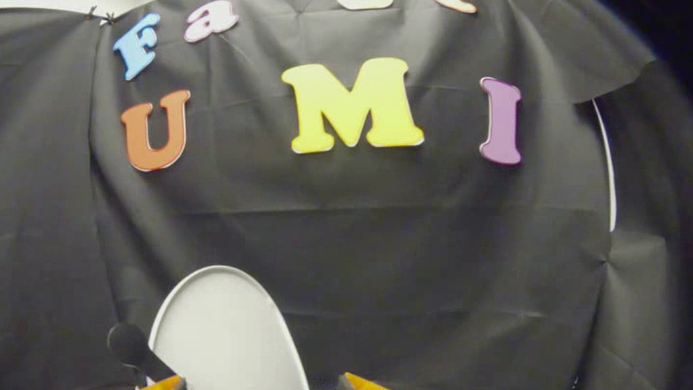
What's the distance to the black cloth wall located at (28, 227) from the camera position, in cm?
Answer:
65.1 cm or so.
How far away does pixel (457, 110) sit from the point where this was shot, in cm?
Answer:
It's roughly 89.1 cm from the lens.
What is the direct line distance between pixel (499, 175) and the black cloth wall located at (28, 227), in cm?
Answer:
approx 157.6 cm
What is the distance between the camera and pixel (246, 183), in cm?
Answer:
About 99.4 cm.
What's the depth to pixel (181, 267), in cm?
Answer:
It's about 102.1 cm away.
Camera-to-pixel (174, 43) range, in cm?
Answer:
I'd estimate 100.4 cm.
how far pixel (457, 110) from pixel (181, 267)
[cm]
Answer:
They're about 114.7 cm apart.
